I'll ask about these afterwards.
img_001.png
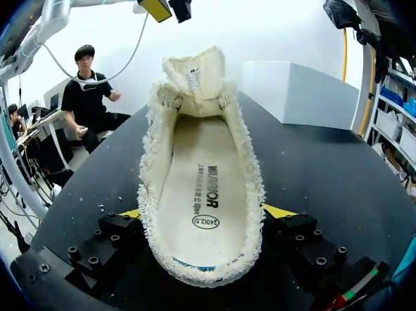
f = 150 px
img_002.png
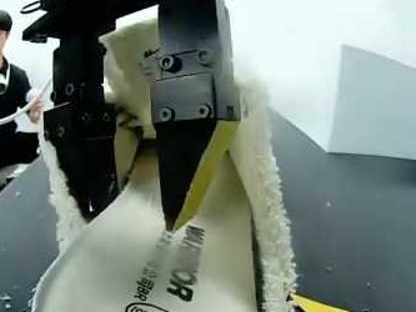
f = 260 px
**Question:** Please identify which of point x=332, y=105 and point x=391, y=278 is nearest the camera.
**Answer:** point x=391, y=278

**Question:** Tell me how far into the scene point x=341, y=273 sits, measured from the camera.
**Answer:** 13.4 centimeters

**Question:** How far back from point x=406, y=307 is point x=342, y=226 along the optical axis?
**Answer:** 7.4 centimeters

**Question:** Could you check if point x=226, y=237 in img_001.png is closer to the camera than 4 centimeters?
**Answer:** no

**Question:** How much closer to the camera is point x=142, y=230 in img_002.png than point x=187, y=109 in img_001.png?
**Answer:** 8.3 centimeters

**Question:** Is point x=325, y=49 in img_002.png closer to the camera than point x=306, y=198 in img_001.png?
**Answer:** no

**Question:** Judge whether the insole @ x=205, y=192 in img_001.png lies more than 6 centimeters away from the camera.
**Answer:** yes

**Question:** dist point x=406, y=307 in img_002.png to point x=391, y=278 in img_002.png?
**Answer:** 2.4 centimeters

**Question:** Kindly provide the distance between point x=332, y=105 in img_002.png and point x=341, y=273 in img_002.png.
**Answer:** 22.3 centimeters

